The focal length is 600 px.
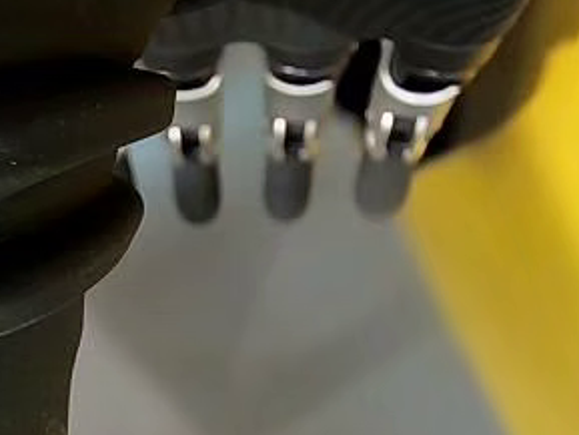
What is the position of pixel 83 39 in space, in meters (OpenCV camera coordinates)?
(-0.019, -0.016, 0.055)

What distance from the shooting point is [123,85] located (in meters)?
0.061

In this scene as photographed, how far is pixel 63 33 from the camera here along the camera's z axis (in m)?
0.053

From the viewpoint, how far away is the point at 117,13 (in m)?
0.057

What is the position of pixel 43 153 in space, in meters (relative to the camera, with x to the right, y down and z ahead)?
(-0.022, -0.006, 0.052)

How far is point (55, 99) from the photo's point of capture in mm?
52

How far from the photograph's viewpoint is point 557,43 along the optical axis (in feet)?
0.510

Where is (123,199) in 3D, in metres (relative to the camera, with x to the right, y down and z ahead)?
(-0.020, -0.002, 0.071)

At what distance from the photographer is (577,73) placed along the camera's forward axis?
6.16 inches

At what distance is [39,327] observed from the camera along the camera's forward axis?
63 mm

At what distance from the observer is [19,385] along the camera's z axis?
0.213 ft

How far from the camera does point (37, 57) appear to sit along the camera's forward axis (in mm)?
52
